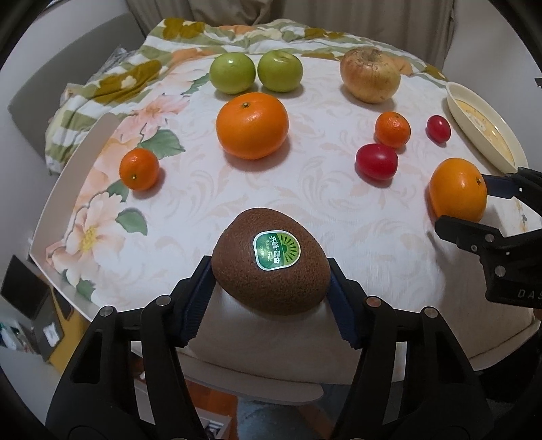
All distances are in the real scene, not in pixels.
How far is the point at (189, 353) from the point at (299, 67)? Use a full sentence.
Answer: The distance from the point at (189, 353) to the point at (299, 67) is 27.1 cm.
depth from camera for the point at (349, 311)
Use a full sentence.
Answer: The range from the camera to the point at (349, 311) is 7.2 cm.
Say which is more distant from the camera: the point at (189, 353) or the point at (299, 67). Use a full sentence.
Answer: From the camera's viewpoint, the farther of the point at (189, 353) and the point at (299, 67) is the point at (299, 67).
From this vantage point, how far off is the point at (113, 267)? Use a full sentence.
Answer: The depth of the point at (113, 267) is 13.0 cm.
